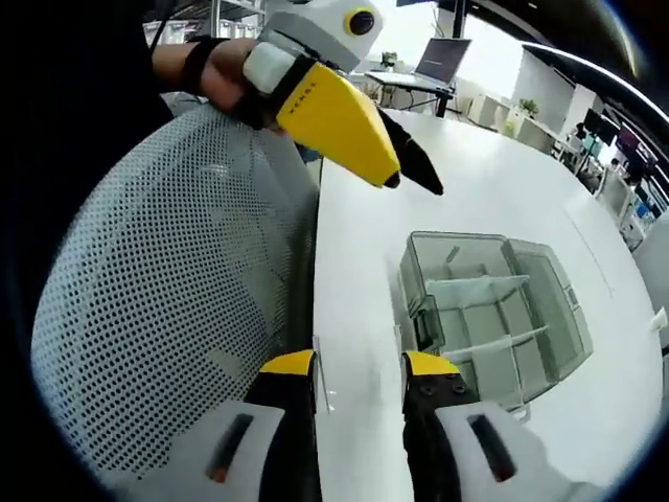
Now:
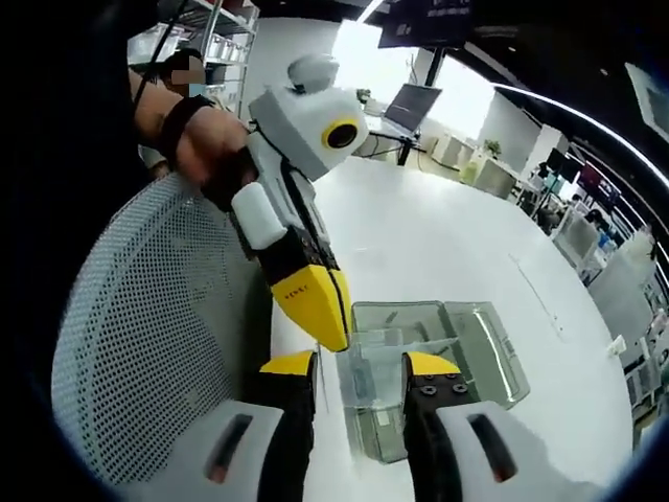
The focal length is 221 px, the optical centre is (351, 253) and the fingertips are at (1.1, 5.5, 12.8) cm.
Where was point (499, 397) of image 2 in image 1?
[566, 352]
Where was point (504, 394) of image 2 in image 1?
[570, 348]
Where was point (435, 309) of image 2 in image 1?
[499, 245]
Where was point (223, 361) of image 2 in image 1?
[263, 321]
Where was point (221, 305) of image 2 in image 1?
[258, 261]
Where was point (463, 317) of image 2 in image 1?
[526, 258]
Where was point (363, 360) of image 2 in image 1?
[428, 296]
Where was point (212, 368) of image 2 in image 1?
[250, 330]
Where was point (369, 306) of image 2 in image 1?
[429, 238]
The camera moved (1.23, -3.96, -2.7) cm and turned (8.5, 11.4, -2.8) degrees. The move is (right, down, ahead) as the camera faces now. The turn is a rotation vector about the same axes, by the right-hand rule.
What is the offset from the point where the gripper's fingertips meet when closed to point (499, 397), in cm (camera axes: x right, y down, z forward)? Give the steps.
Same point in image 1: (566, 352)
Lens distortion: too large to triangulate
Depth ~ 17.7 cm
Right of the camera ~ 17.7 cm
Down from the camera ~ 17.4 cm
Offset = (right, down, depth) - fingertips = (17.7, 17.4, 17.7) - (1.1, 5.5, 12.8) = (16.6, 11.9, 4.9) cm
Between the fingers? no
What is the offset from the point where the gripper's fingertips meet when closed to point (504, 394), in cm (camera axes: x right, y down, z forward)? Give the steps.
Same point in image 1: (570, 348)
Lens distortion: too large to triangulate
Depth ~ 18.0 cm
Right of the camera ~ 18.8 cm
Down from the camera ~ 17.5 cm
Offset = (right, down, depth) - fingertips = (18.8, 17.5, 18.0) - (1.1, 5.5, 12.8) = (17.7, 12.0, 5.2) cm
Between the fingers? no
